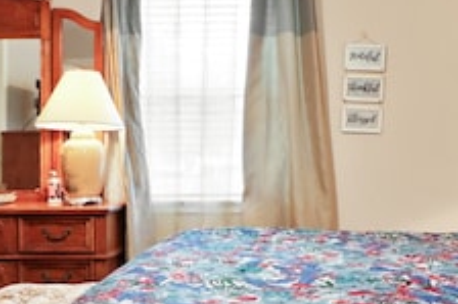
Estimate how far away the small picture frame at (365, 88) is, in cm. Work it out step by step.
Edge pixels: (342, 88), (384, 88)
Physical size ≈ 23.8 cm
Apparent size = 384 - 342 = 42 px
Focal length ≈ 720 px
Distance = focal length * physical size / apparent size = 720 * 23.8 / 42 = 408.0 cm
